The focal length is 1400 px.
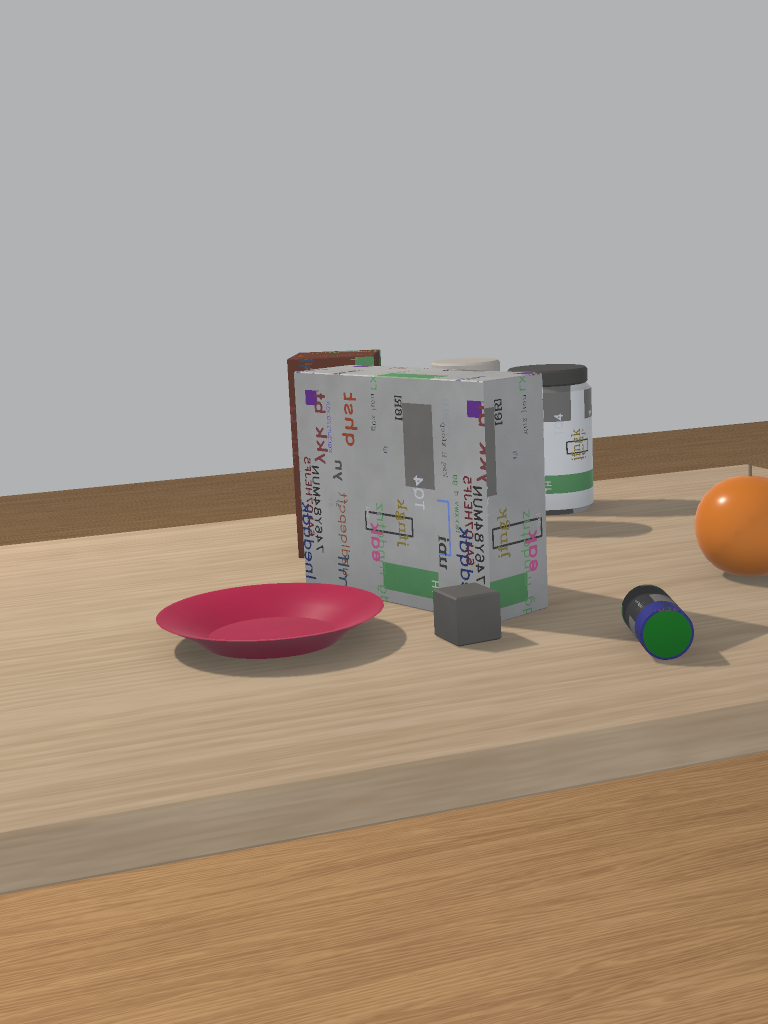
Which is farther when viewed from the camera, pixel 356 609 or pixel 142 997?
pixel 142 997

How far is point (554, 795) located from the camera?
223.5 cm

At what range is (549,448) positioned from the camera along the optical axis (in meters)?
1.31

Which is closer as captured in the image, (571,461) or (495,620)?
(495,620)

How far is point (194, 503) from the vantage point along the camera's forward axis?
5039 mm

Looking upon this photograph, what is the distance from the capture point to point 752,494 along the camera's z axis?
3.350ft

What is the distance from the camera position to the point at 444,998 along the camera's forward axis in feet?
5.41

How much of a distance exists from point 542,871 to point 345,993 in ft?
1.34

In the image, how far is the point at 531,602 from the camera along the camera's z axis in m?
0.98

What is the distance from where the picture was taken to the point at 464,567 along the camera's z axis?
0.96 meters

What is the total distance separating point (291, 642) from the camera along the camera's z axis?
2.879ft

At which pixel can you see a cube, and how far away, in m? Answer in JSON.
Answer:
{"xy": [467, 614], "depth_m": 0.903}

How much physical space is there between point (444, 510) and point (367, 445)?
3.40 inches

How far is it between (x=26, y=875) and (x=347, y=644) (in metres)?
0.32

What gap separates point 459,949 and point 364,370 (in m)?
0.98

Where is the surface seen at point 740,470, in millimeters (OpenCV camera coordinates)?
(387, -45, 1522)

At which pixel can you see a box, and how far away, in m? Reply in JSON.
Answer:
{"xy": [424, 482], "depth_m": 0.978}

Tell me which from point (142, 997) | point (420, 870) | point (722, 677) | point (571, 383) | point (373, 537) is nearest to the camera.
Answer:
point (722, 677)

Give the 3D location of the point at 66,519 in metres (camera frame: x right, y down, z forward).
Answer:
(-1.098, 0.026, 4.844)
